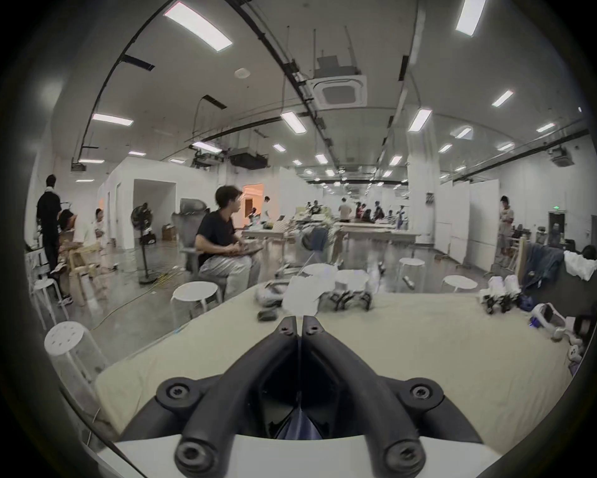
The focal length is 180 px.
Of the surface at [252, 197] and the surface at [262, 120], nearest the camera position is the surface at [262, 120].
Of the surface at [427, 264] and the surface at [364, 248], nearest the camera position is the surface at [427, 264].
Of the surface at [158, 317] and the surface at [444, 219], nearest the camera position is the surface at [158, 317].
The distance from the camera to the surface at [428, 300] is 0.80 m.
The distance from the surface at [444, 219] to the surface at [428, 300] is 4.46 m.
